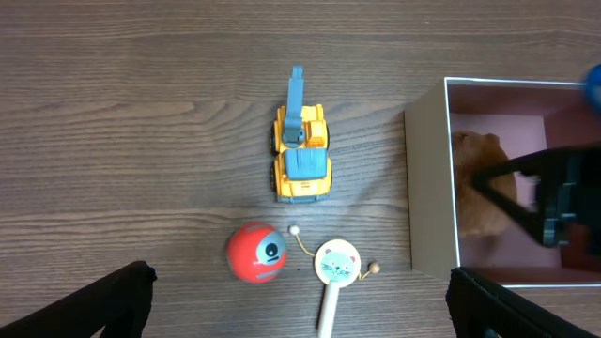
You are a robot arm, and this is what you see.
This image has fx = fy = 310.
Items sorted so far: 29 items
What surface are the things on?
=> A brown wood-grain surface.
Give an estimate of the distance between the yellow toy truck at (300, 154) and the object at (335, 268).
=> approximately 13cm
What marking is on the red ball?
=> It has a cartoon face with a large blue-and-white eye.
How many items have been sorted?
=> 29 items have been sorted so far.
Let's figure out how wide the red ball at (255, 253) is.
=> approximately 5cm
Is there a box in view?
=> Yes, there is an open box on the right.
